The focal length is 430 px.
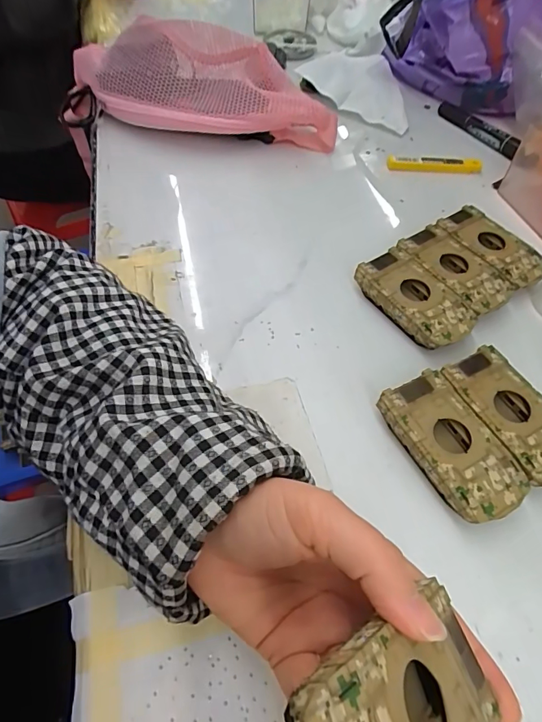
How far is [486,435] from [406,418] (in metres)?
0.052

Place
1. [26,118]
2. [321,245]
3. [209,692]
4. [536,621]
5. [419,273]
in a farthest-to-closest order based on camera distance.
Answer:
[26,118] → [321,245] → [419,273] → [536,621] → [209,692]

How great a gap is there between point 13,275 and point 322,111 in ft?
1.203

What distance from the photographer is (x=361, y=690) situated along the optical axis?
0.121 meters

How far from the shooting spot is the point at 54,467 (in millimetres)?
232

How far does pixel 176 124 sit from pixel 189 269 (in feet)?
0.653

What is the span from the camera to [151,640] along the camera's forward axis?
0.737 ft

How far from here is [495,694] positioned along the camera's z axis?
164 mm

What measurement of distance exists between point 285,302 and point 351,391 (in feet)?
0.323

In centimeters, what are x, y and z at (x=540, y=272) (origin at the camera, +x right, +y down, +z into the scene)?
(23.1, -7.6, 36.7)

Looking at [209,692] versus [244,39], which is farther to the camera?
[244,39]

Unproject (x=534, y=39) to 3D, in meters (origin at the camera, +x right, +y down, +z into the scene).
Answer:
(0.282, -0.345, 0.458)

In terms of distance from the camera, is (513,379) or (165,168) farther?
(165,168)

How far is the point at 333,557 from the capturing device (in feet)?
0.509

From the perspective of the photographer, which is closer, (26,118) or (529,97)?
(529,97)

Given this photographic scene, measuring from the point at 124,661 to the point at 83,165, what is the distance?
76.8 centimetres

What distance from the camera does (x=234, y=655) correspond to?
225 millimetres

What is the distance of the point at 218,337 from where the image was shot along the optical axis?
339 millimetres

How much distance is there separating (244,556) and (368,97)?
557mm

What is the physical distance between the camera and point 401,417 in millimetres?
279

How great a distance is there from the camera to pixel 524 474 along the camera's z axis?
0.264m

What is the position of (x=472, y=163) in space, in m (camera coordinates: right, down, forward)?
(0.223, -0.220, 0.474)

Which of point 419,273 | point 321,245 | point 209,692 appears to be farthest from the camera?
point 321,245
